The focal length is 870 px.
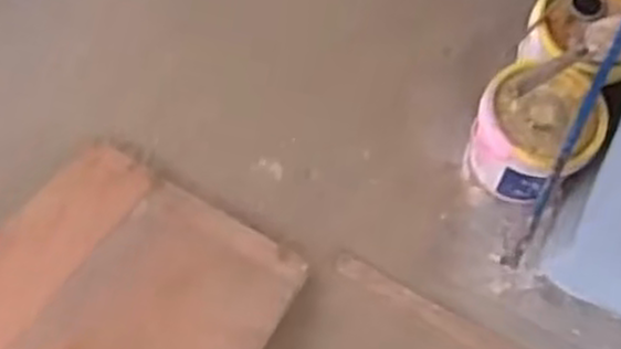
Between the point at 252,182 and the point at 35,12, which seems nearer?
the point at 252,182

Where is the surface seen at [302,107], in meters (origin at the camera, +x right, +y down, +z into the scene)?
(-0.016, -0.128, 1.667)

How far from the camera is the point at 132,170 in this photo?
156.0 centimetres

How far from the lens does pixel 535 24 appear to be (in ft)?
5.062

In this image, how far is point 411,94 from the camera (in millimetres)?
1636

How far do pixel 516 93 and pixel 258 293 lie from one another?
533 millimetres

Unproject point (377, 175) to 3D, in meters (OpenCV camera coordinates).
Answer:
(0.120, 0.001, 1.573)

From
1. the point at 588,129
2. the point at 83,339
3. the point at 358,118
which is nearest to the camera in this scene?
the point at 83,339

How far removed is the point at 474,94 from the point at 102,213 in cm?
71.8

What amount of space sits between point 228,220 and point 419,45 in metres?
0.501

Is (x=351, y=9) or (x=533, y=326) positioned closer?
(x=533, y=326)

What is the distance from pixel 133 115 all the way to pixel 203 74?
0.550ft

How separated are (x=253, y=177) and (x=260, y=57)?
281 millimetres

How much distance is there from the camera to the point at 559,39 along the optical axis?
1493 millimetres

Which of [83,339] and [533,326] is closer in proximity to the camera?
[83,339]

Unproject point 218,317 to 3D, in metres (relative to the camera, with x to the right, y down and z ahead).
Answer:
(-0.147, 0.228, 1.393)

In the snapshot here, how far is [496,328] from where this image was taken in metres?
1.536

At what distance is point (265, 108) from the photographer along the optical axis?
1.672 metres

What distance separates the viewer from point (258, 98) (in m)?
1.688

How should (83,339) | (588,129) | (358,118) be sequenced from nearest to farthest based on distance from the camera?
(83,339)
(588,129)
(358,118)

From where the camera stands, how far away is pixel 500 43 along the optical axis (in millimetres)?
1711

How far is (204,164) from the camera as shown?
1594 millimetres

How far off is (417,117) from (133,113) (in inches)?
21.26
